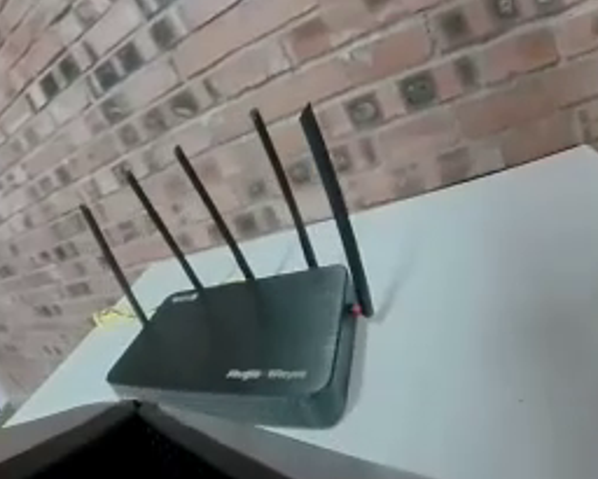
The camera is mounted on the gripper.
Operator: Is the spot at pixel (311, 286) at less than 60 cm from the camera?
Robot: yes
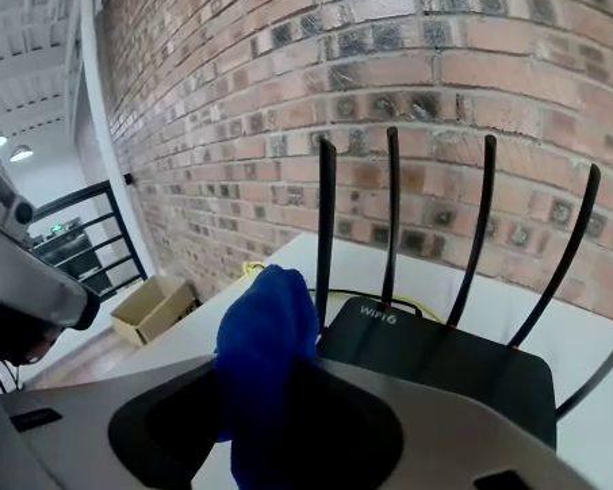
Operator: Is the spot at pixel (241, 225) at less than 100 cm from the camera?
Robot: yes
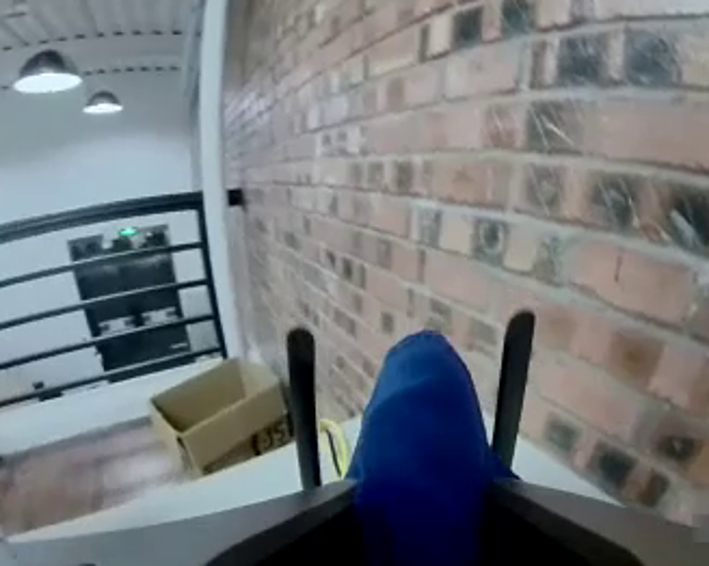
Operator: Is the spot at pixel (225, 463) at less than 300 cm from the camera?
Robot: yes
